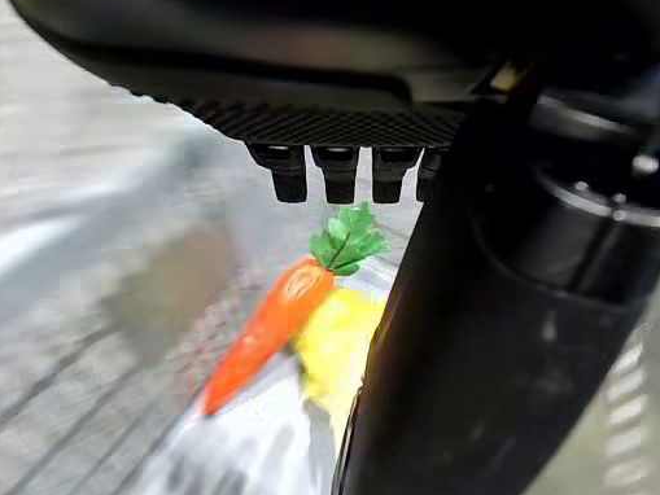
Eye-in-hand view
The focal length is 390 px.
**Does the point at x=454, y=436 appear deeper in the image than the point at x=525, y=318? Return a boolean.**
True

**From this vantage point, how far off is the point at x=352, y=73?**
0.066 m.

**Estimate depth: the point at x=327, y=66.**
0.066 m.

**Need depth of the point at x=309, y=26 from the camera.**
0.061 m.

